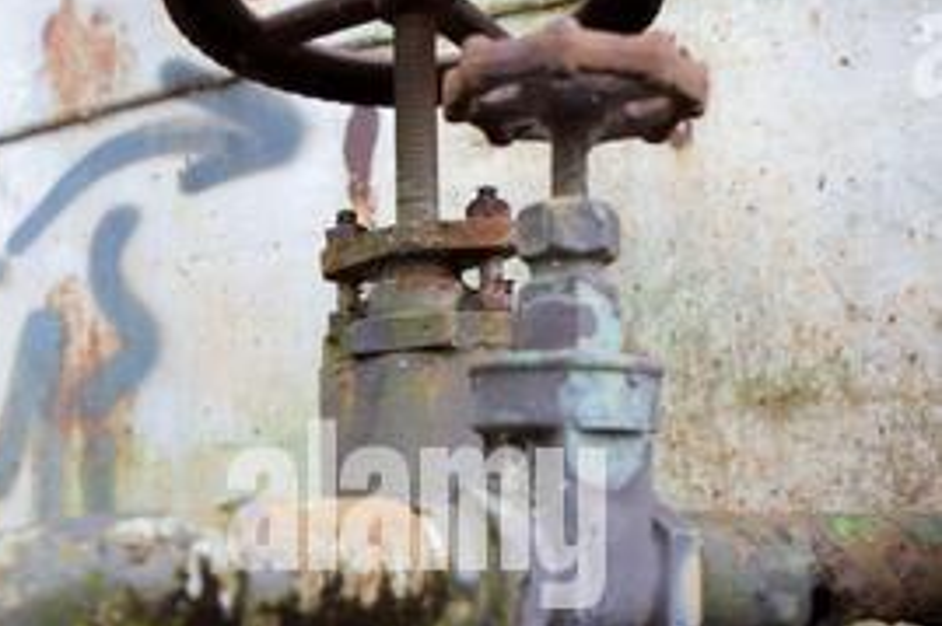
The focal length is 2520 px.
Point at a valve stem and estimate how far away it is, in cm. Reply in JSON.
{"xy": [414, 117], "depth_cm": 163.4}
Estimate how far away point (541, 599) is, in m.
1.342
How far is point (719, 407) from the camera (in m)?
2.059
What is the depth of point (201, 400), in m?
2.339
